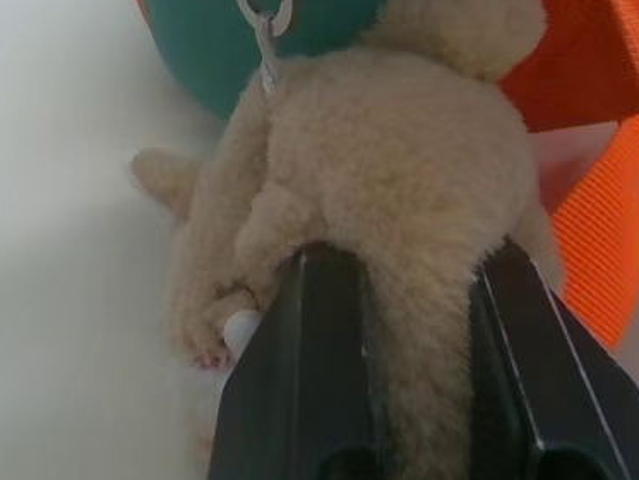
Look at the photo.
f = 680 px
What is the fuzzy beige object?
A plush toy

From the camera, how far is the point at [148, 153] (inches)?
6.2

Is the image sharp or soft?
The image looks rather soft and slightly blurry.

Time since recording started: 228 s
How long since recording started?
228 s

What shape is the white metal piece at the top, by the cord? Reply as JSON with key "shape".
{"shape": "ring"}

